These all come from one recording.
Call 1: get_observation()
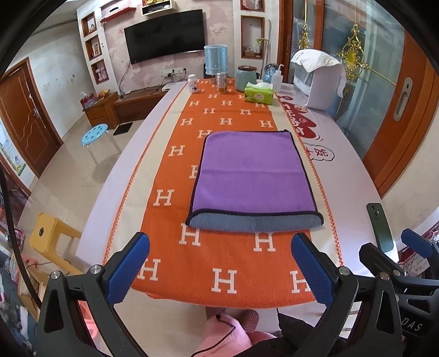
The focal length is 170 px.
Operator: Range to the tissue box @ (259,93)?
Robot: Roughly 66 cm
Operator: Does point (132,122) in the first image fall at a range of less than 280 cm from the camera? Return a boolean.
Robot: True
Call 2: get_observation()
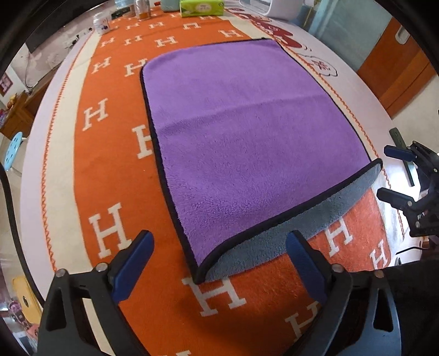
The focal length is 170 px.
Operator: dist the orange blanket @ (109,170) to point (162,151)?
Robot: Roughly 7 cm
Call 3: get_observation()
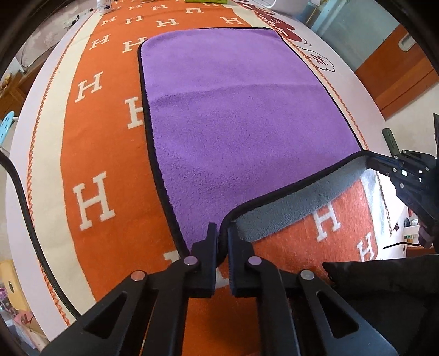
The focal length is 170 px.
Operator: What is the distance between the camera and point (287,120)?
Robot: Roughly 18 cm
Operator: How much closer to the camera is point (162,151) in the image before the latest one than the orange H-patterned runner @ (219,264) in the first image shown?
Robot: 13 cm
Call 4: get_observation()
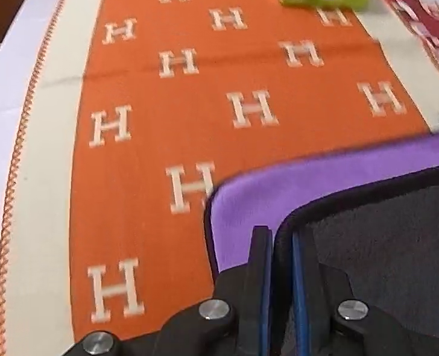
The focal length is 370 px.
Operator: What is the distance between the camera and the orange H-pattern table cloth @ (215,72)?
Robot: Roughly 41 cm
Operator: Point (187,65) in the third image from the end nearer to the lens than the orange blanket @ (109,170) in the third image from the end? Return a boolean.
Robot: False
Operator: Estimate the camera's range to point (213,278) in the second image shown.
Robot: Roughly 12 cm
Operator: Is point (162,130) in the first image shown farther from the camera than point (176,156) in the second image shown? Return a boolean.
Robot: True
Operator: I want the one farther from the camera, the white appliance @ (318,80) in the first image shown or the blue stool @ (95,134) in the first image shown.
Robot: The blue stool
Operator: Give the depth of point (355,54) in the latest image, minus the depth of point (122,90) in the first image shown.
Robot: -166 cm
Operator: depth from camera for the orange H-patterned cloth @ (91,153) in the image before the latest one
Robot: Roughly 14 cm
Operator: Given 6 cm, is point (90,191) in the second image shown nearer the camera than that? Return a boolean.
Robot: False
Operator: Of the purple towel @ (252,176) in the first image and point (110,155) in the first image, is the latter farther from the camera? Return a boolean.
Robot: True
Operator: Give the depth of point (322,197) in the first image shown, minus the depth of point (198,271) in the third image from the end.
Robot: 25 cm
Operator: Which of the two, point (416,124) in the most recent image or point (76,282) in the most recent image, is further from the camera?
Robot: Point (416,124) in the most recent image
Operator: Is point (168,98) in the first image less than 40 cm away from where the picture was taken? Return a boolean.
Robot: False
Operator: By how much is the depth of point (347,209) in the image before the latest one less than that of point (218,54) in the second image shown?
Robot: 5 cm
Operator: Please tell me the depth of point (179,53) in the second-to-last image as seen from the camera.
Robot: Roughly 18 cm
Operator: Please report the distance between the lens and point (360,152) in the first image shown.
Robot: Roughly 54 cm
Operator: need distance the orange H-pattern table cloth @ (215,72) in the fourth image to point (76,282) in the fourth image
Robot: Roughly 27 cm
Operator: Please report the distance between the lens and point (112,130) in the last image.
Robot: Roughly 37 cm
